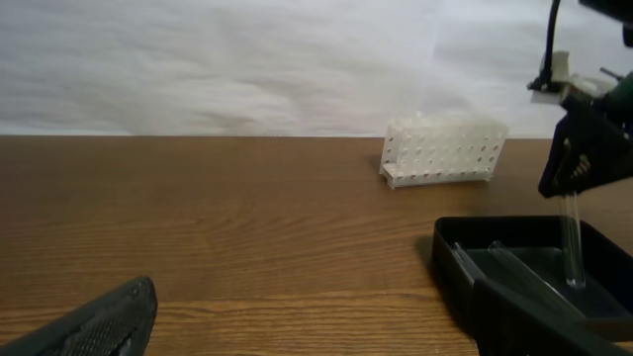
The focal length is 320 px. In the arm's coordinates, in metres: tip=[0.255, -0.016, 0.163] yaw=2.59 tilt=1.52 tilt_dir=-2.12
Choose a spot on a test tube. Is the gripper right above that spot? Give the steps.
Test tube: at (570, 222)
Where the gripper would land: below the picture
Gap right in the picture: about 0.278 m
Gap up in the picture: about 0.214 m
Picture right, in the arm's axes = (cos(yaw), sin(yaw)) = (cos(2.59), sin(2.59)) = (-0.852, 0.524)
Picture up, in the arm's axes = (-sin(yaw), cos(yaw)) = (-0.524, -0.852)
Move = gap right * picture right + gap up * picture up = 0.278 * (-0.852, 0.524) + 0.214 * (-0.524, -0.852) = (-0.349, -0.037) m
New position = tip + move = (0.255, -0.016) + (-0.349, -0.037) = (-0.094, -0.053) m
Distance to move = sqrt((-0.349)^2 + (-0.037)^2) = 0.351 m
Lined up (within 0.02 m)? 0.351 >= 0.02, so no
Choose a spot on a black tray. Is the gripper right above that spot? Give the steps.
Black tray: at (528, 233)
Where the gripper would land: below the picture
Gap right in the picture: about 0.250 m
Gap up in the picture: about 0.227 m
Picture right, in the arm's axes = (cos(yaw), sin(yaw)) = (cos(2.59), sin(2.59)) = (-0.852, 0.524)
Picture up, in the arm's axes = (-sin(yaw), cos(yaw)) = (-0.524, -0.852)
Move = gap right * picture right + gap up * picture up = 0.250 * (-0.852, 0.524) + 0.227 * (-0.524, -0.852) = (-0.332, -0.062) m
New position = tip + move = (0.255, -0.016) + (-0.332, -0.062) = (-0.077, -0.078) m
Distance to move = sqrt((-0.332)^2 + (-0.062)^2) = 0.338 m
Lined up (within 0.02 m)? 0.338 >= 0.02, so no
